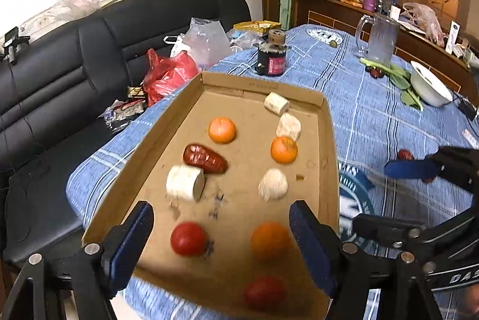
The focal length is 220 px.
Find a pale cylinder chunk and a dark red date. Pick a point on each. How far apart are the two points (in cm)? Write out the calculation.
Pale cylinder chunk: pixel (185, 183), depth: about 19.7 cm
Dark red date: pixel (204, 160), depth: about 22.4 cm
Gap in the image plane: about 2.5 cm
Depth gap = 22.4 - 19.7 = 2.7 cm
Straight-line distance = sqrt(gap in the image plane^2 + depth gap^2) = sqrt(2.5^2 + 2.7^2) = 3.7 cm
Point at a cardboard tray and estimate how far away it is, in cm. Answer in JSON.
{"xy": [327, 139], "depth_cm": 25.1}
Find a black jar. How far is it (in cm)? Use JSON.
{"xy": [272, 54], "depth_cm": 37.7}
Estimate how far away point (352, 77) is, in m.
0.412
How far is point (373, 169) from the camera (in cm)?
24.3
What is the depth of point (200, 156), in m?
0.225
